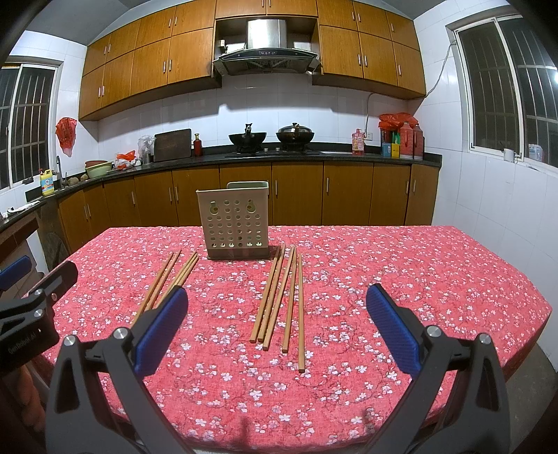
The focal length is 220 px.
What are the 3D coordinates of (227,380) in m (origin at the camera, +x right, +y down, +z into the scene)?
(-0.054, 0.161, 0.180)

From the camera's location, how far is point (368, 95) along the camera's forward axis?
5.844 feet

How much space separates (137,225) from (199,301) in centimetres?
167.8

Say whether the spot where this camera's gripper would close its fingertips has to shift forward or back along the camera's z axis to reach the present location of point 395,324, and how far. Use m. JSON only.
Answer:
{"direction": "back", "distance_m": 0.053}

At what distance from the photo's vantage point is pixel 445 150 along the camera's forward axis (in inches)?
55.46

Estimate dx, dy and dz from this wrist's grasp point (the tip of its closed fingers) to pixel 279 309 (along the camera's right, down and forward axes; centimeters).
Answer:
(0.1, 7.9, 16.1)

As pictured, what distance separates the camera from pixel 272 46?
1.338 m

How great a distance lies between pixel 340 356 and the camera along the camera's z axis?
20.8 centimetres

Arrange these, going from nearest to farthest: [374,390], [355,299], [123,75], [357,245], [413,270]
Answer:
[374,390] < [355,299] < [413,270] < [357,245] < [123,75]

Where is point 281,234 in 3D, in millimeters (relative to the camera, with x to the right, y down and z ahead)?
(7, 16, 532)

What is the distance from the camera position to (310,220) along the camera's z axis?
164.4 cm

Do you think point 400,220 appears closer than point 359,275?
No

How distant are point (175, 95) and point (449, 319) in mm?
2436

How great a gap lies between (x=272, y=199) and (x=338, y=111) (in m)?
1.176

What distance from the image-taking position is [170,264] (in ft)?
1.268

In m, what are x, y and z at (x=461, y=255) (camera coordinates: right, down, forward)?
(0.464, 0.071, 0.393)

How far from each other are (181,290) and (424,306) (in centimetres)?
33.5

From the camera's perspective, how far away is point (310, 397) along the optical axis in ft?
0.533

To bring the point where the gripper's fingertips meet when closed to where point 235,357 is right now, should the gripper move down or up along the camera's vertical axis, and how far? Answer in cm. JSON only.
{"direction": "down", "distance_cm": 11.2}

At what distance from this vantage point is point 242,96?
5.766 ft

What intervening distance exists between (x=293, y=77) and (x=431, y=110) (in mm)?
1404

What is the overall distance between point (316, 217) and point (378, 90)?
1.483 meters

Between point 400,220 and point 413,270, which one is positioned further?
point 400,220

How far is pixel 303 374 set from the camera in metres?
0.189

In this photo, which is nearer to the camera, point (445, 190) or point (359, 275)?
point (359, 275)

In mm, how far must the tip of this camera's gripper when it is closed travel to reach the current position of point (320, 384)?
141

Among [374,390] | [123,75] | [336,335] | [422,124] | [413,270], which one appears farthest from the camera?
[422,124]
